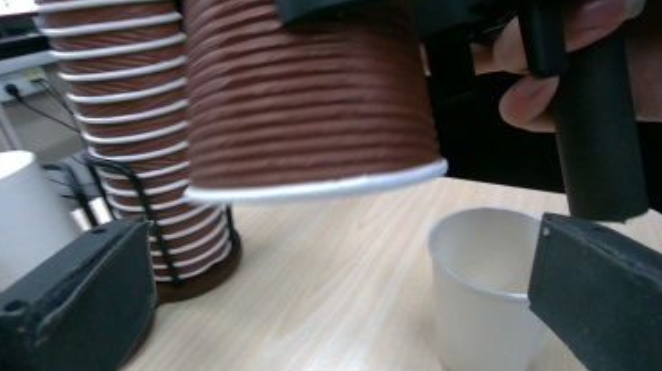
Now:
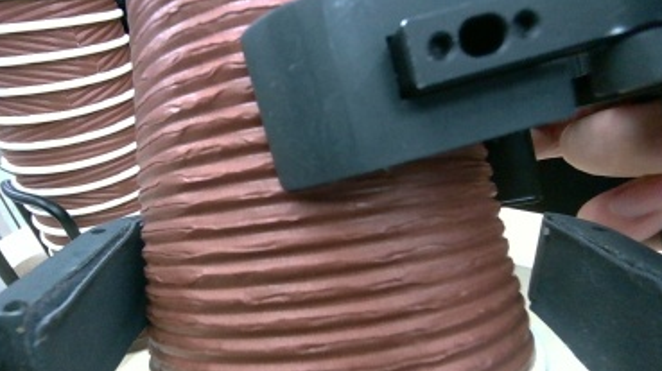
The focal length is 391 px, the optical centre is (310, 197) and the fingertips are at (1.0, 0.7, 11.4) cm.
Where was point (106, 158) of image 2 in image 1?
[166, 131]
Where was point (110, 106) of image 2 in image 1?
[171, 88]
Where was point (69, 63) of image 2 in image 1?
[142, 54]
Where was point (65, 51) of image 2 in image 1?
[140, 43]
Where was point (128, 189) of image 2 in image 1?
[182, 157]
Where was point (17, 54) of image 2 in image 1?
[104, 47]
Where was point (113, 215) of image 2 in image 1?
[170, 180]
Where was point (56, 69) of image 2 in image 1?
[133, 58]
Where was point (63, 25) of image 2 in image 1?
[140, 25]
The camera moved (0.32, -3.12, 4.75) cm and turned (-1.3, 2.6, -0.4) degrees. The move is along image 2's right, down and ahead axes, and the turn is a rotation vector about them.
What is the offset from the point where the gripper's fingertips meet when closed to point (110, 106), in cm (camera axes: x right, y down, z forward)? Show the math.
Same point in image 1: (171, 88)
Lens distortion: small
With the camera's turn undone = (171, 88) rotated by (1.3, -2.6, 0.4) degrees = (150, 75)
Shift in x = 150 - 110 = 40 px
Pixels from centre = 150 - 310 = -160 px
Depth = (focal length * move right - pixels from centre * move ahead) / shift = (391 * 0.32 - (-160) * 4.75) / 40 = (125.12 - (-760)) / 40 = 885.12 / 40 = 22.1 cm
Right of the camera = (x - centre x) * depth / focal length = (110 - 310) * 22.1 / 391 = -11.3 cm
Down from the camera = (y - centre y) * depth / focal length = (106 - 197) * 22.1 / 391 = -5.1 cm
From the fingertips = (right, down, depth) - fingertips = (-11.3, -5.1, 22.1) - (1.0, 0.7, 11.4) = (-12.3, -5.8, 10.7) cm
Between the fingers? no
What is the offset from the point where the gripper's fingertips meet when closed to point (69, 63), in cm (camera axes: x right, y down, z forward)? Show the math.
Same point in image 1: (142, 54)
Lens distortion: small
With the camera's turn undone = (142, 54) rotated by (1.3, -2.6, 0.4) degrees = (120, 39)
Shift in x = 120 - 69 = 51 px
Pixels from centre = 120 - 310 = -190 px
Depth = (focal length * move right - pixels from centre * move ahead) / shift = (391 * 0.32 - (-190) * 4.75) / 51 = (125.12 - (-902.5)) / 51 = 1027.62 / 51 = 20.1 cm
Right of the camera: about -12.5 cm
Down from the camera: about -7.0 cm
From the fingertips = (right, down, depth) - fingertips = (-12.5, -7.0, 20.1) - (1.0, 0.7, 11.4) = (-13.5, -7.7, 8.7) cm
Between the fingers? no
